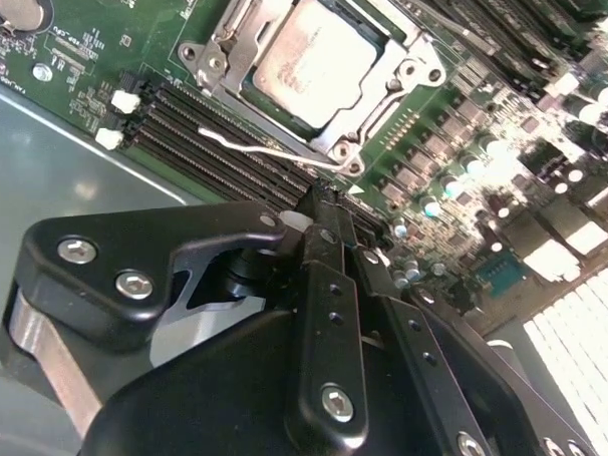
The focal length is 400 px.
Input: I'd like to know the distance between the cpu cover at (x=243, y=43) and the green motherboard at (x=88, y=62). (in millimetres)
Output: ~73 millimetres
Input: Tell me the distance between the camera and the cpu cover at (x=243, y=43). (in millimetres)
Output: ~165 millimetres
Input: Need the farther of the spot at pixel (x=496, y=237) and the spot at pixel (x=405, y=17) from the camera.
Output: The spot at pixel (x=496, y=237)
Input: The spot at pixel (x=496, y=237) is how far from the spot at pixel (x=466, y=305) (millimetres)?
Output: ~42 millimetres
